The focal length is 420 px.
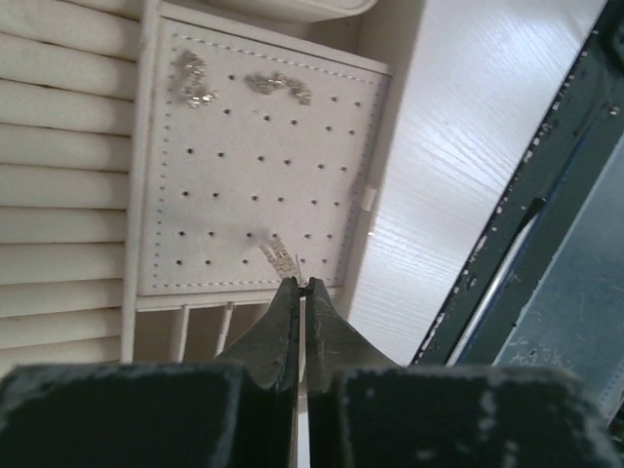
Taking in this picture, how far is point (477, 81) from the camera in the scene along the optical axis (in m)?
0.310

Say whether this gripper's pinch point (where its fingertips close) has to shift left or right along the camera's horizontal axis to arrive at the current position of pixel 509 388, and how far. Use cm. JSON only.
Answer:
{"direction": "right", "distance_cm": 1.8}

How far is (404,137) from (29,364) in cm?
25.0

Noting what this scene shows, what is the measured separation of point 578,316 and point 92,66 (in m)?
0.572

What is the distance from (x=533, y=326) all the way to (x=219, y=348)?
1.327 ft

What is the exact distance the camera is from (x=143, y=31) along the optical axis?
0.437ft

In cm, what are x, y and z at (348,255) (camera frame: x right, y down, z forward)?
(1.8, 1.1, 20.6)

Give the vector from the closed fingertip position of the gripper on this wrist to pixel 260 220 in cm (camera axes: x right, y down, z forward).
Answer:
(-1.9, -2.4, 2.9)

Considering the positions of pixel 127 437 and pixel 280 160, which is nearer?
pixel 127 437

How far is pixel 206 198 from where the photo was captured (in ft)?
0.538

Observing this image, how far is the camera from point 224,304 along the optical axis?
182 mm

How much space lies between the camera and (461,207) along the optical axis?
34.9cm

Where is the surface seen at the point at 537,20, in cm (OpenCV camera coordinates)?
(17.2, -16.2, 31.8)

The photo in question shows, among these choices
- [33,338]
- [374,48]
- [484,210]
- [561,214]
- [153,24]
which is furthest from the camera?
[561,214]

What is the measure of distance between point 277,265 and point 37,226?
0.093 meters

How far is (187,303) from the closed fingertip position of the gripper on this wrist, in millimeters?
55

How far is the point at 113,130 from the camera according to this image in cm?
14.6

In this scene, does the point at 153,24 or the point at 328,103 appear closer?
the point at 153,24

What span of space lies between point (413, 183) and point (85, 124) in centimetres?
23.1

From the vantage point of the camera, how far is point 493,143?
34.2 cm

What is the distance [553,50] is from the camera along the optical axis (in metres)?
0.338

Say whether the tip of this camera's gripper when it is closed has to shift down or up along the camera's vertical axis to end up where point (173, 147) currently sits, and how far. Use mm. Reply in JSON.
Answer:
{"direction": "up", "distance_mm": 50}

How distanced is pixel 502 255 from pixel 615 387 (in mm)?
460

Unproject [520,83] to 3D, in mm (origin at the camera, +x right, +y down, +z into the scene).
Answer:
(165, -120, 333)

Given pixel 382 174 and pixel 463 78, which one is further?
pixel 463 78

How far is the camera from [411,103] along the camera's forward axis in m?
0.288

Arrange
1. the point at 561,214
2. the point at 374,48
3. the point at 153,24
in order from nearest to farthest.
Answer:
the point at 153,24, the point at 374,48, the point at 561,214
